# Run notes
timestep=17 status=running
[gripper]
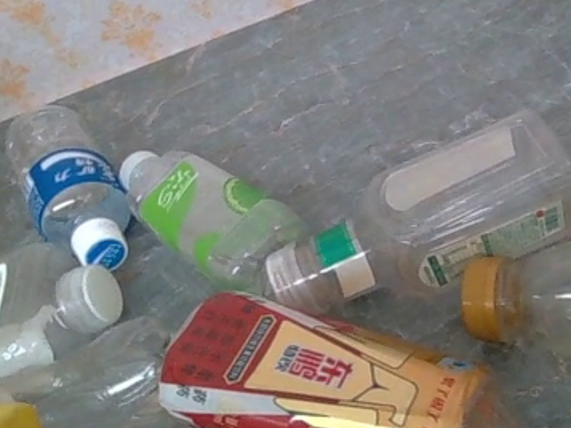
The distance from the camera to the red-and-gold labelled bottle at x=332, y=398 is 251 millimeters.
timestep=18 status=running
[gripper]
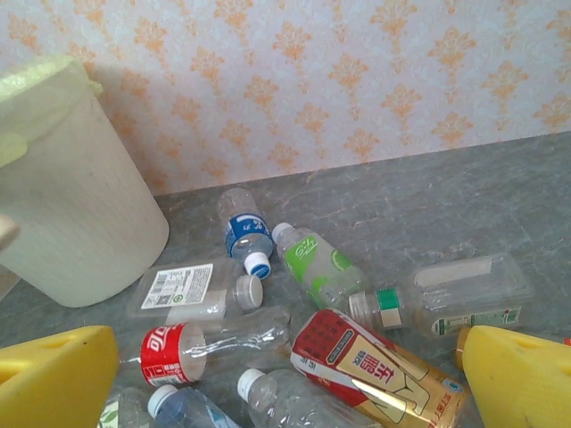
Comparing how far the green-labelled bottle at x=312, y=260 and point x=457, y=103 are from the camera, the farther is point x=457, y=103.
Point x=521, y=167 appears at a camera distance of 492 millimeters.
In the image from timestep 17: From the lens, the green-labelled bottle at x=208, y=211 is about 357 millimeters away.
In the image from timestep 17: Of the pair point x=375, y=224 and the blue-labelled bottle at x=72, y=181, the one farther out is the blue-labelled bottle at x=72, y=181.
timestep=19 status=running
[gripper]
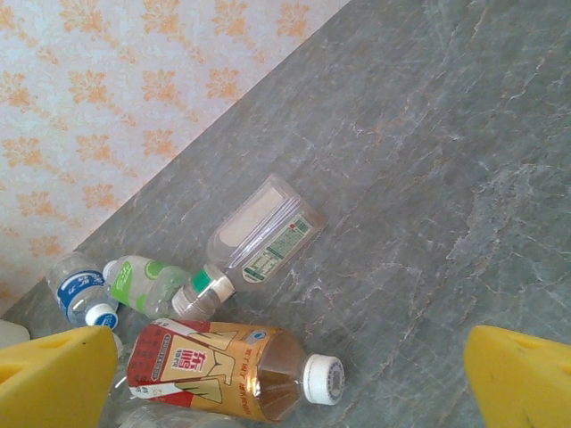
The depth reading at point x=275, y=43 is 533 millimeters.
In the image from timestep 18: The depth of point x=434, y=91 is 519 millimeters.
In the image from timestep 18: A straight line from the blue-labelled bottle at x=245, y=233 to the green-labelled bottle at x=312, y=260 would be 109 millimeters long.
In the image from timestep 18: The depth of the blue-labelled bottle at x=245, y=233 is 460 millimeters.
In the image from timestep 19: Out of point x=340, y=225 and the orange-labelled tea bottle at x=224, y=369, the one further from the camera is point x=340, y=225.
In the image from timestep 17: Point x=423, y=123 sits 413 millimeters from the camera.
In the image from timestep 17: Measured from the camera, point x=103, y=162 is 458 millimeters away.
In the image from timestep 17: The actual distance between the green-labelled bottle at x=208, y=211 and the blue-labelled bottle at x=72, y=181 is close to 121 millimeters.
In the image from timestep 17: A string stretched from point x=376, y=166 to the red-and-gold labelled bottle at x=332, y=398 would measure 194 millimeters.
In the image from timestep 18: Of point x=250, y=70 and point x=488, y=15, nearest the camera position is point x=488, y=15.
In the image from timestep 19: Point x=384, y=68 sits 410 millimeters from the camera.
